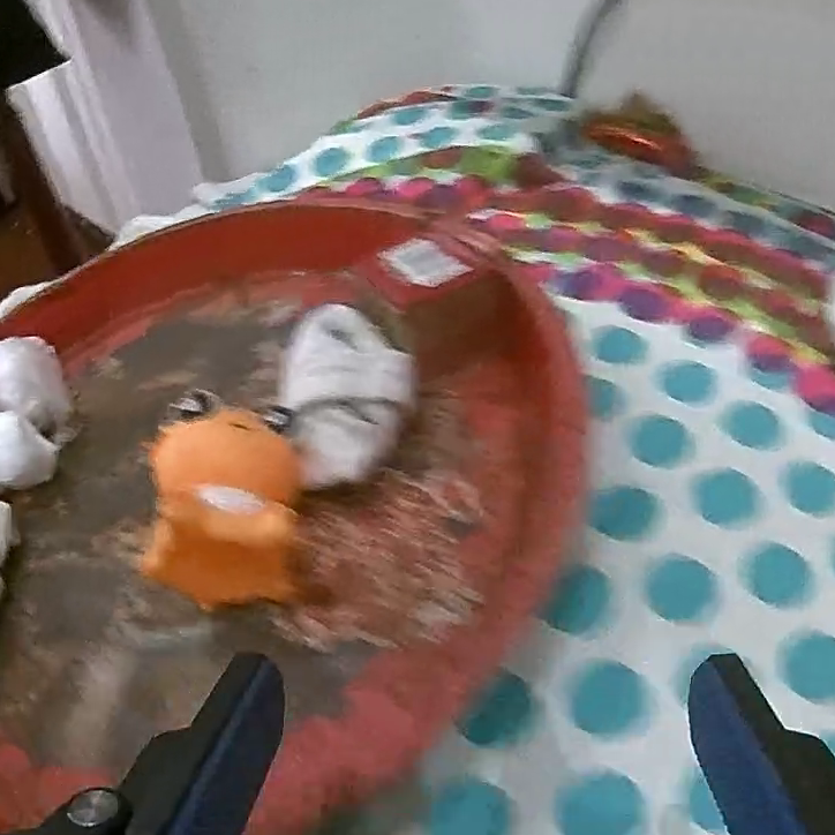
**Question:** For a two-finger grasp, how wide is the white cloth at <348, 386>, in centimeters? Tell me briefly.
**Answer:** Something like 4.9 cm.

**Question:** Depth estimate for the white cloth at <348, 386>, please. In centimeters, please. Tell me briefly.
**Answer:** Roughly 24.3 cm.

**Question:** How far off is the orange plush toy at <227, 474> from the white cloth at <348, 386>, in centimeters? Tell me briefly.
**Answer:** 5.3 cm

